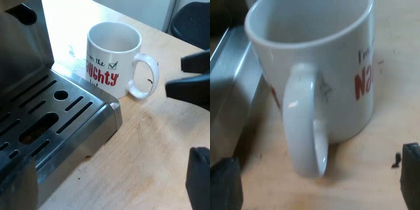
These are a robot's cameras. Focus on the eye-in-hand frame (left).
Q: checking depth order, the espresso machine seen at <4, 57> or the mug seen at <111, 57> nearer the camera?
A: The espresso machine
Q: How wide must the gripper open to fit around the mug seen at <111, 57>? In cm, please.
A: 10.3 centimetres
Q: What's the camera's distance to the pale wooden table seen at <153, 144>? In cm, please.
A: 38.0 centimetres
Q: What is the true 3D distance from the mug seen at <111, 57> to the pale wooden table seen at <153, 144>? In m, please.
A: 0.137 metres
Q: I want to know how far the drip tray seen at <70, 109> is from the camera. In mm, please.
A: 331 millimetres
